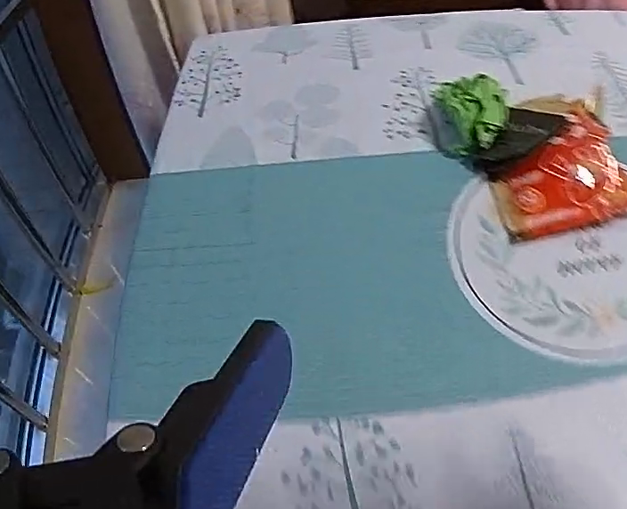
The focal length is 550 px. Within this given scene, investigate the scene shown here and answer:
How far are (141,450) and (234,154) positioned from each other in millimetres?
430

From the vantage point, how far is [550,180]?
39.9 cm

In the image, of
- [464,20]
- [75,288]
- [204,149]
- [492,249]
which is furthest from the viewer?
[75,288]

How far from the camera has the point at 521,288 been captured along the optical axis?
36.5 centimetres

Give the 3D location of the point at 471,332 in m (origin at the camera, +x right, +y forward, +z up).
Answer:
(0.103, 0.353, -0.053)

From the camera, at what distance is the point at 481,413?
319 millimetres

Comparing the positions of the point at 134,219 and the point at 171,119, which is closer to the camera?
the point at 171,119

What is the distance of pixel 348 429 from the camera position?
12.93 inches

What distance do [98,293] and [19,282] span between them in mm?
178

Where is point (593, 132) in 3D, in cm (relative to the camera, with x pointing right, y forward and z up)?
(23.0, 40.6, 10.0)

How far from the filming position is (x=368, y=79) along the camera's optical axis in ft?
1.736

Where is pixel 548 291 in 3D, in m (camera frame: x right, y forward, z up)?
(0.162, 0.360, -0.028)

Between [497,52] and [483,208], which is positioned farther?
[497,52]

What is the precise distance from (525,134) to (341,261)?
0.186 m

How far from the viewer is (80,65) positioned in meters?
0.769

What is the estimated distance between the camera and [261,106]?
52.5 cm

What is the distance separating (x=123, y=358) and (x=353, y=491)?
0.606 ft

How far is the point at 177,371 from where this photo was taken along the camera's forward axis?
36.8 cm

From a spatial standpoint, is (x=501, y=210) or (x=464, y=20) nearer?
(x=501, y=210)

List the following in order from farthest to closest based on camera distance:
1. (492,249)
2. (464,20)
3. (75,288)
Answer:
(75,288) > (464,20) > (492,249)

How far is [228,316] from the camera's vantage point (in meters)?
0.389

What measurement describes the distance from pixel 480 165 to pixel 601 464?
0.260 m

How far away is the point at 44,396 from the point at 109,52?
0.494 m
